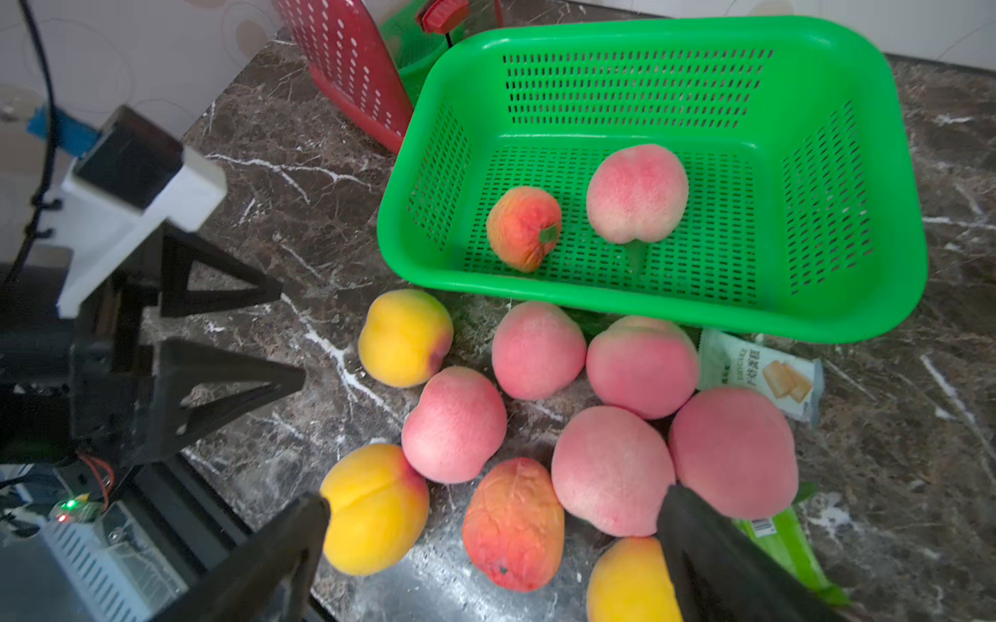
### you're the gripper. is the basket at (793, 253) less than 20 centimeters from your fingertips?
No

### you're the gripper. is the round yellow matte-skinned peach at (375, 491) less than 10 centimeters from your fingertips?
No

### you're the gripper. is the orange-red peach at (513, 523) less than 30 centimeters from your fingertips?
Yes

### you're the gripper. is the pink peach at (731, 443) less than 42 centimeters from your fingertips?
Yes

